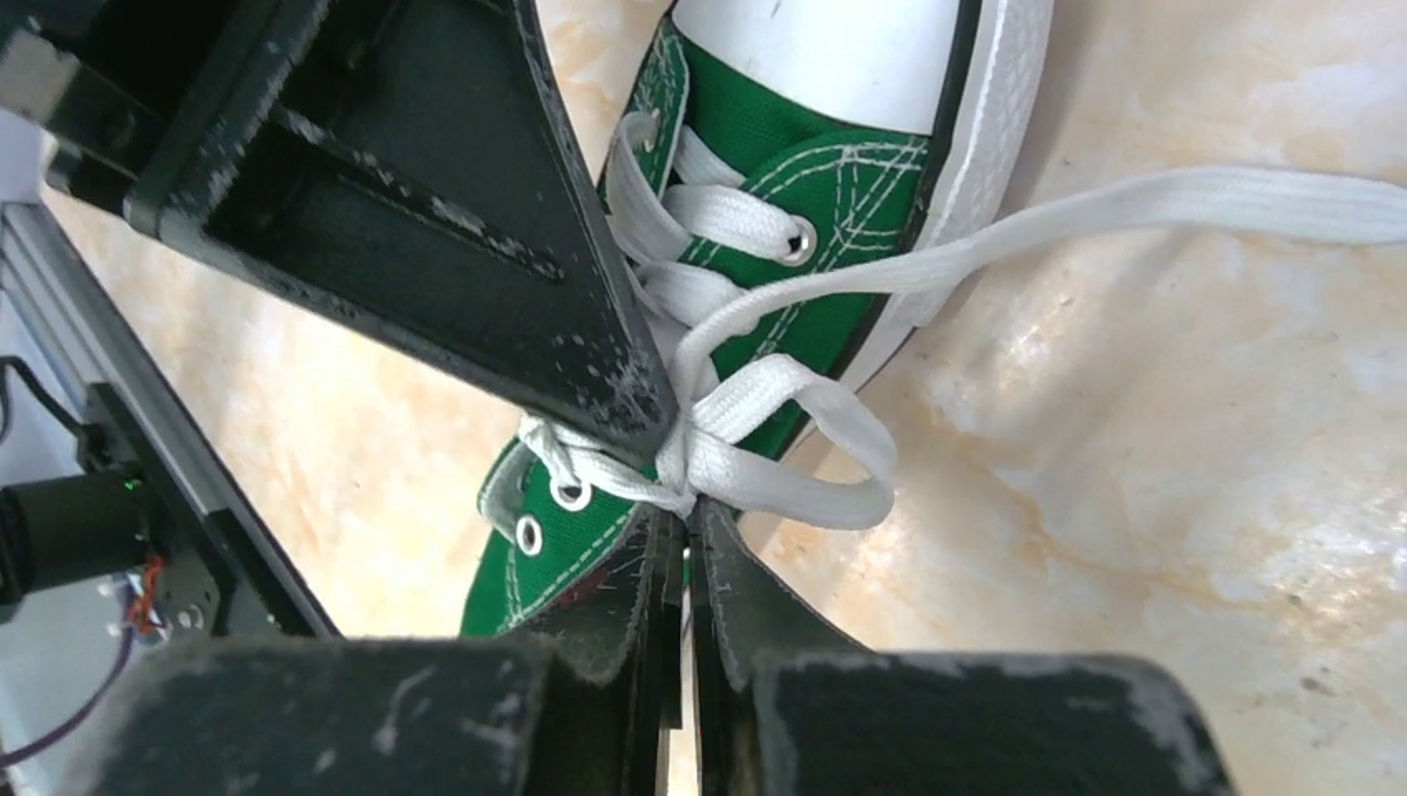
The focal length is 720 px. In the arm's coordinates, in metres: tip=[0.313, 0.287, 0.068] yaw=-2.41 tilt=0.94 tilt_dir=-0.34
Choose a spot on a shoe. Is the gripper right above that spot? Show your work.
Shoe: pixel (803, 214)
Spot straight below the gripper: (799, 465)
Offset right in the picture ≈ 0.023 m
Offset up in the picture ≈ 0.057 m
Picture right, in the arm's axes = (cos(yaw), sin(yaw)) = (cos(-2.41), sin(-2.41)) = (-0.744, -0.668)
Picture up, in the arm's axes = (-sin(yaw), cos(yaw)) = (0.668, -0.744)
Move = offset right × picture right + offset up × picture up = 0.023 × (-0.744, -0.668) + 0.057 × (0.668, -0.744) = (0.021, -0.058) m
Goal = tip + move = (0.313, 0.287) + (0.021, -0.058) = (0.334, 0.229) m
Distance to move = √(0.021² + (-0.058)²) = 0.062 m
Lined up (within 0.02 m)? 0.062 ≥ 0.02, so no
